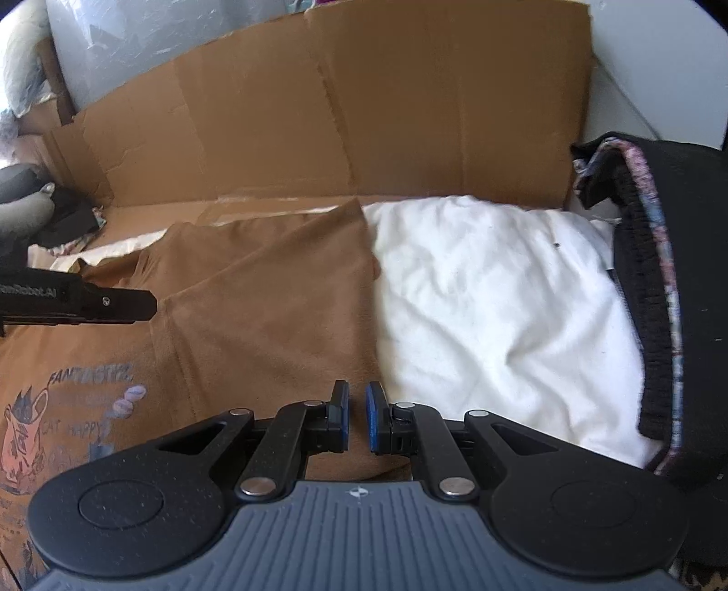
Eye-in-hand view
Measure the surface at (339, 399) to the surface at (510, 309), straight line. A rough figure will do. Say it as you would aloud. Six inches.
what depth is the surface at (178, 57) at
A rough figure will do. Say it as you would aloud. Eleven inches.
How far from the camera would you say the surface at (533, 63) is? A rough figure will do. Say it as you would aloud. Seven inches.
Tell me: the surface at (650, 317) or the surface at (222, 448), which is nearer the camera? The surface at (222, 448).
Depth of the surface at (339, 399) from the viewer? A rough figure will do. Say it as you would aloud. Four inches.
does the surface at (510, 309) exceed 6.3 inches in distance from the camera
True or false? True.
So how far away from us is the surface at (186, 359) in this picture? A rough figure will do. Say it as you would aloud. Nine inches.
